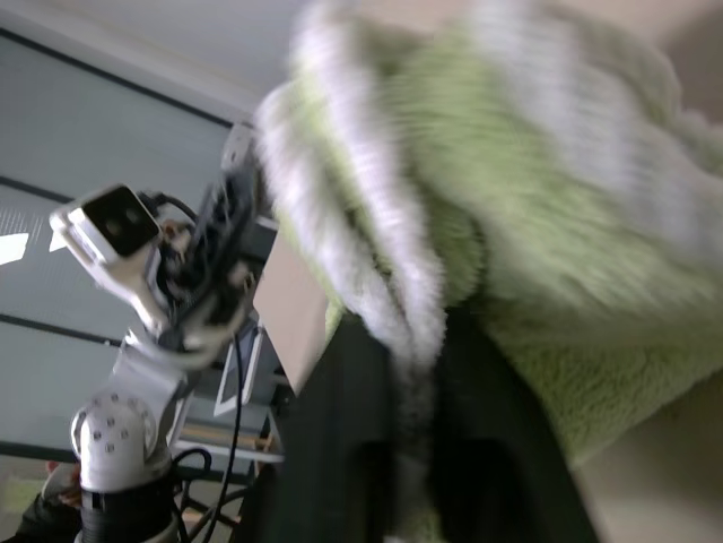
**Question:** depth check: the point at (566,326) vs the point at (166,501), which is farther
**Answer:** the point at (166,501)

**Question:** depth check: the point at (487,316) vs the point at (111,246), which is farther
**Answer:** the point at (111,246)

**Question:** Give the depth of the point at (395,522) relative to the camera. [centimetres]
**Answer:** 6.5 cm

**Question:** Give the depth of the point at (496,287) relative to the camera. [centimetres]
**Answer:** 7.3 cm

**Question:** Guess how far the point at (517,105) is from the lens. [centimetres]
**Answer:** 6.5 cm

